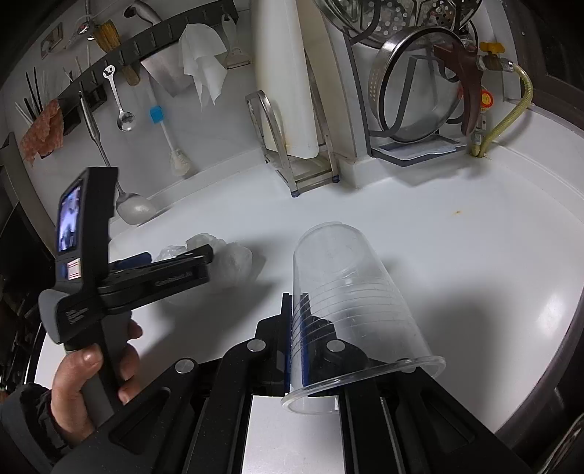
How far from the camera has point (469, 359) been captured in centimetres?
10.7

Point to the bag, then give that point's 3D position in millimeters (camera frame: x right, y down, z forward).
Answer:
(234, 260), at (-57, 23, 217)

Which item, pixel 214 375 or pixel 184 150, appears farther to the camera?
pixel 184 150

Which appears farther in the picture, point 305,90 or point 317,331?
point 305,90

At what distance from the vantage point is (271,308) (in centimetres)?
19.8

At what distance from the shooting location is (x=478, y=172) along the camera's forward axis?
0.282 metres

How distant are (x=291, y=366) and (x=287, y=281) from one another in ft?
0.476

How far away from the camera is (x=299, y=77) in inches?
7.54

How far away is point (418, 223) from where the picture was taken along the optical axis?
0.759ft

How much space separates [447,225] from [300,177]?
0.723 feet

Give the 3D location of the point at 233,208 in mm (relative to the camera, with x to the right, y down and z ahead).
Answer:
(-101, -50, 378)

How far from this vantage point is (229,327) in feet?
0.628

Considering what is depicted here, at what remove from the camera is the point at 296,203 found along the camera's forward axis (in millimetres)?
333

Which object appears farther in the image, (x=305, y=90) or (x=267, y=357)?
(x=305, y=90)

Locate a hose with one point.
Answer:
(509, 117)

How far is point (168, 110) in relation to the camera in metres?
0.389

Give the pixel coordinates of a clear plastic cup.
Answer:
(348, 285)

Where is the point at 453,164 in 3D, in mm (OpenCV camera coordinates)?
(291, -136, 317)

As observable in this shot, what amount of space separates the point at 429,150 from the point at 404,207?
0.096 metres

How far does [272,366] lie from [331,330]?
1.03 inches
